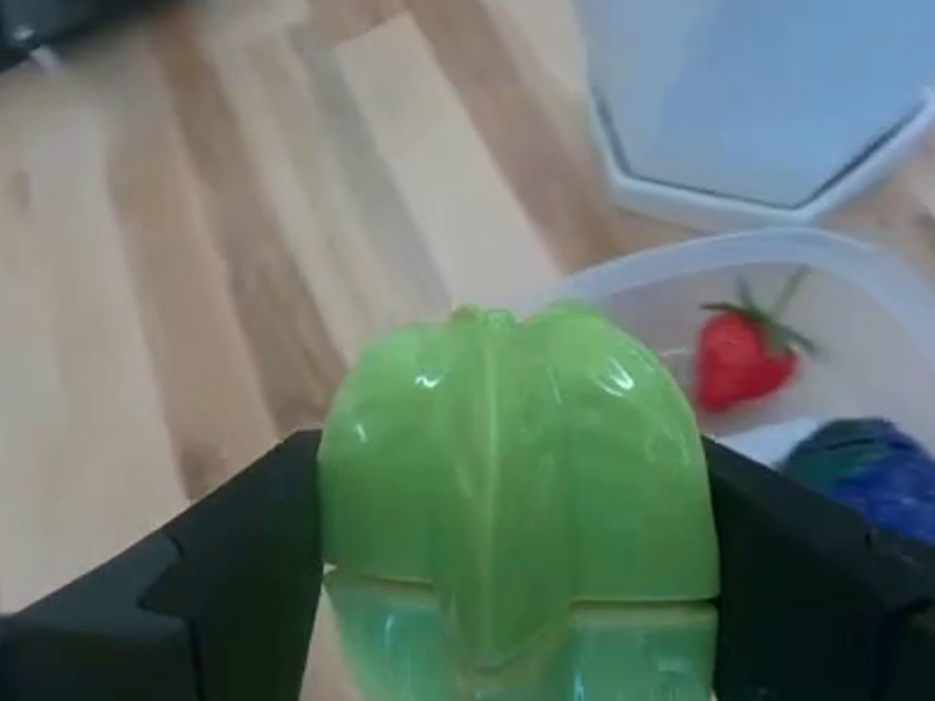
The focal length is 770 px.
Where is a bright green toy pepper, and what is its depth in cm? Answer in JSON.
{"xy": [521, 533], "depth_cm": 7.9}
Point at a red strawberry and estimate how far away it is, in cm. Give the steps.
Location: (746, 343)
Endpoints: (746, 287), (756, 397)
Size in the image = √((756 − 746)² + (397 − 287)²) = 110 px
Actual size ≈ 3.6 cm
Depth = focal length × actual size / size in the image = 770 × 3.6 / 110 = 25.2 cm
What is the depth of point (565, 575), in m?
0.081
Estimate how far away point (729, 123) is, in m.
0.236
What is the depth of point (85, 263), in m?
0.370
